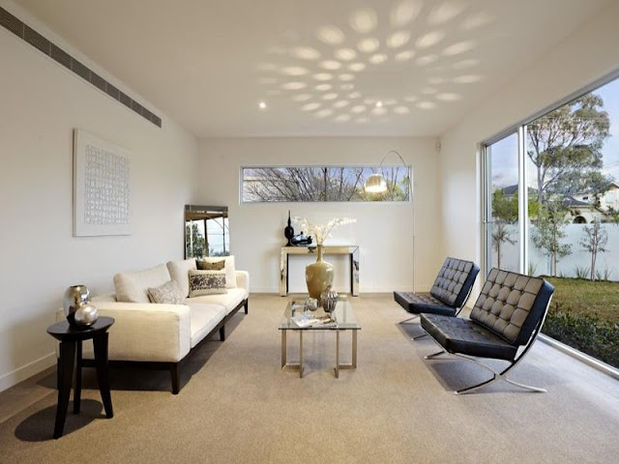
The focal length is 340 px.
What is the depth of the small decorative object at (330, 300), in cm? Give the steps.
Edge pixels: (332, 287), (324, 312)
Physical size ≈ 24.5 cm
Size in pixels = √((332 − 324)² + (312 − 287)²) = 26 px
Depth = focal length × physical size ÷ size in pixels = 340 × 24.5 ÷ 26 = 320.4 cm
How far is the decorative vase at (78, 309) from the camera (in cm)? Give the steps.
Edge pixels: (80, 284), (80, 329)
Physical size ≈ 27.8 cm
Size in pixels = 329 − 284 = 45 px
Depth = focal length × physical size ÷ size in pixels = 340 × 27.8 ÷ 45 = 210.0 cm
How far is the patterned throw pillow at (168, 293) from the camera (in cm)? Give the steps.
Edge pixels: (147, 293), (182, 293)
Physical size ≈ 33.1 cm
Size in pixels = 182 − 147 = 35 px
Depth = focal length × physical size ÷ size in pixels = 340 × 33.1 ÷ 35 = 321.5 cm
